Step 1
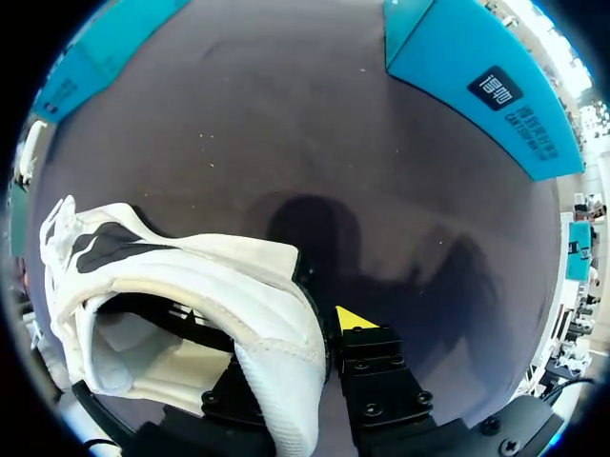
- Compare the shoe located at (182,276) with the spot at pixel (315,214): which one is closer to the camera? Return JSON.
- {"estimate": "shoe located at (182,276)"}
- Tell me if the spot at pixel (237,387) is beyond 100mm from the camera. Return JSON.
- {"estimate": false}
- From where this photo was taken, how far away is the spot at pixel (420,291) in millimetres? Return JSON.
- {"estimate_mm": 158}
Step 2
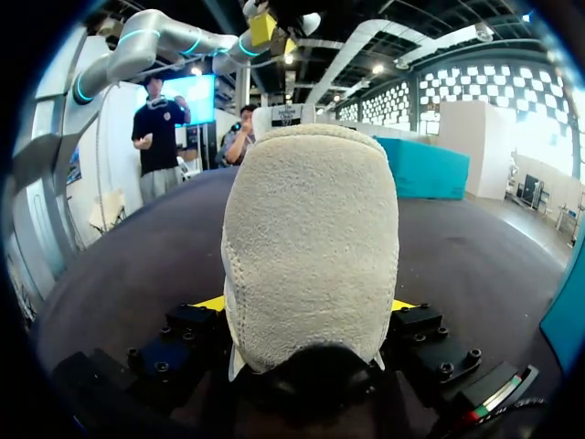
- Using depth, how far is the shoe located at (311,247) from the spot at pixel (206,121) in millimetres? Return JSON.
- {"estimate_mm": 2372}
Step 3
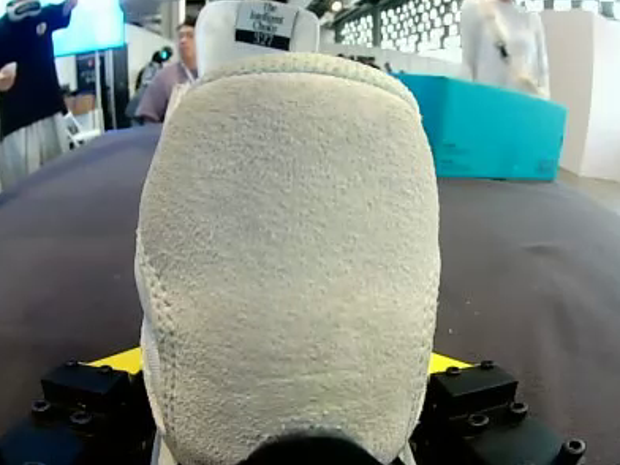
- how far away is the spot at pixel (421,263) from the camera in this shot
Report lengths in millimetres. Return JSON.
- {"estimate_mm": 65}
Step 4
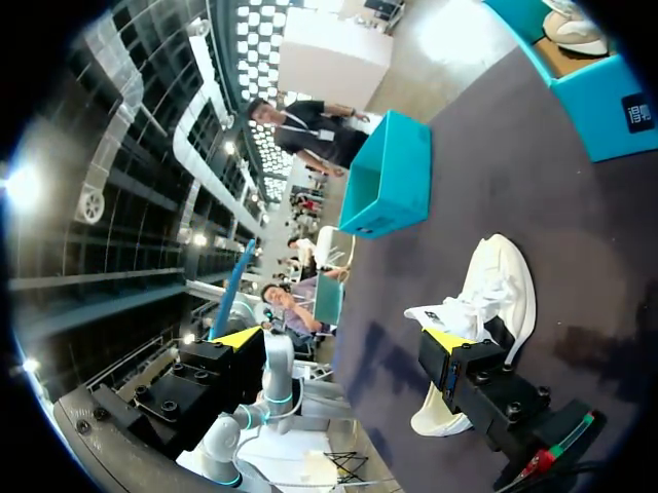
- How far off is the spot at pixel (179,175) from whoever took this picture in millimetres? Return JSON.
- {"estimate_mm": 4371}
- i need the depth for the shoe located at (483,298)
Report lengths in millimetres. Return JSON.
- {"estimate_mm": 206}
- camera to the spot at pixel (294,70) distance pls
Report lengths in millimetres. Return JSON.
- {"estimate_mm": 3942}
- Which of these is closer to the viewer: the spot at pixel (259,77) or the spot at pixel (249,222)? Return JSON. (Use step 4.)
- {"estimate": "spot at pixel (259,77)"}
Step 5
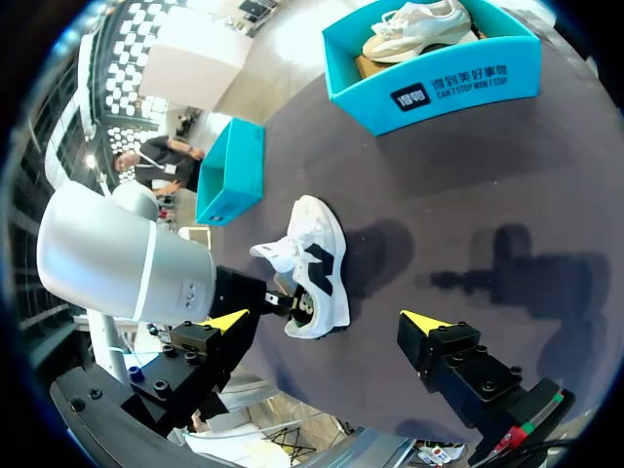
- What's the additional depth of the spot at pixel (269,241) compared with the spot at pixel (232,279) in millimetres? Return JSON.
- {"estimate_mm": 379}
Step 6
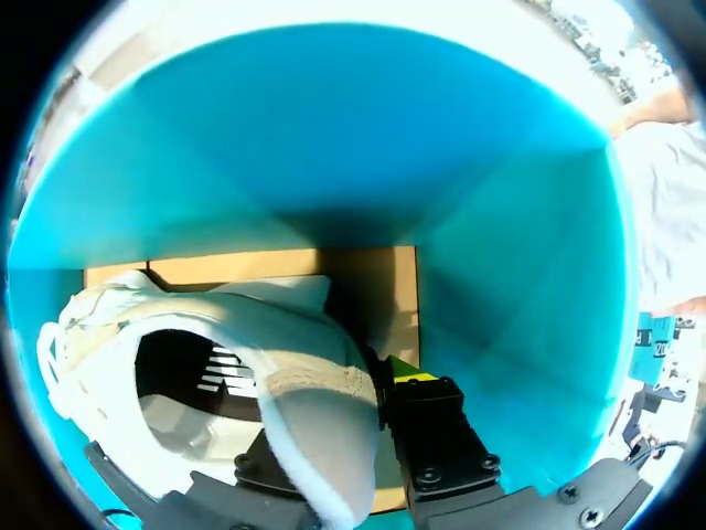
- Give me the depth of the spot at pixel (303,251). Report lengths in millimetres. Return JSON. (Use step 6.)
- {"estimate_mm": 141}
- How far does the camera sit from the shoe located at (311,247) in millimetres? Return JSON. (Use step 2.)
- {"estimate_mm": 58}
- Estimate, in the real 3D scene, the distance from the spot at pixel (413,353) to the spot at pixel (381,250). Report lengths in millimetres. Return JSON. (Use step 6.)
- {"estimate_mm": 74}
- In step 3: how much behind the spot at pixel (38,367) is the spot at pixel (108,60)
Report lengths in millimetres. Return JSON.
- {"estimate_mm": 3300}
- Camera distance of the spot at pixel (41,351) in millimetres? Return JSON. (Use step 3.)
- {"estimate_mm": 127}
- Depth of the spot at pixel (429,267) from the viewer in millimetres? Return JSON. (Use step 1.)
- {"estimate_mm": 159}
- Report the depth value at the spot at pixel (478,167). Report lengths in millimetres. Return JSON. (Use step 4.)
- {"estimate_mm": 340}
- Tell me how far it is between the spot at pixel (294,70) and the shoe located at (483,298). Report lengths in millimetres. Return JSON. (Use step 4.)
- {"estimate_mm": 6150}
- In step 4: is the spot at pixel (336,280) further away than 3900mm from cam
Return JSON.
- {"estimate": false}
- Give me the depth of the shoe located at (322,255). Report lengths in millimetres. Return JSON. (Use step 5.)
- {"estimate_mm": 381}
